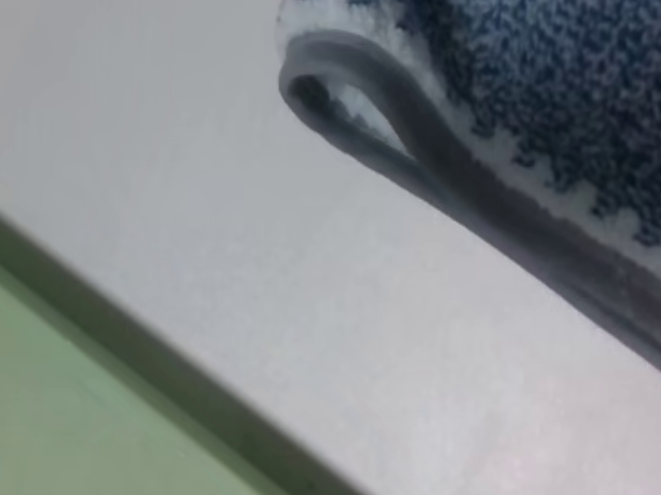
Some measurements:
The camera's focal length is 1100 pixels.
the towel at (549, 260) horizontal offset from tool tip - right by 2.0 inches
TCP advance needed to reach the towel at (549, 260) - 2.1 inches
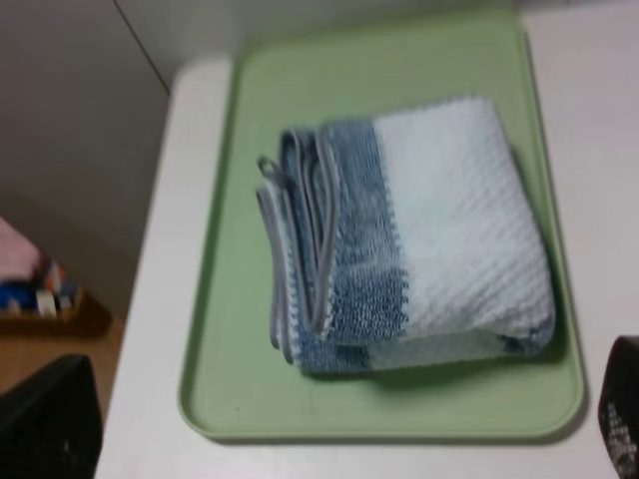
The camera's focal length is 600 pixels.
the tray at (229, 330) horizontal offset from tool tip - left by 2.7 inches
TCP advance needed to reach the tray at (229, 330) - 10.4 inches
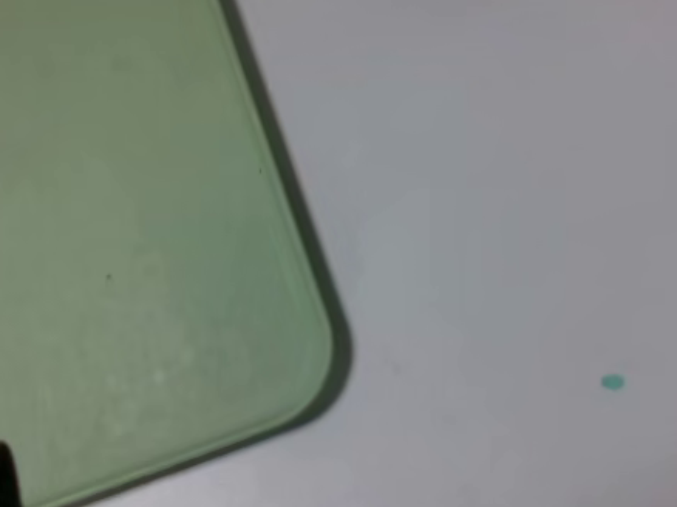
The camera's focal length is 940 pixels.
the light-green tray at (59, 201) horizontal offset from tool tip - left by 5.5 inches
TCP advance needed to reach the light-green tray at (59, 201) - 11.3 inches
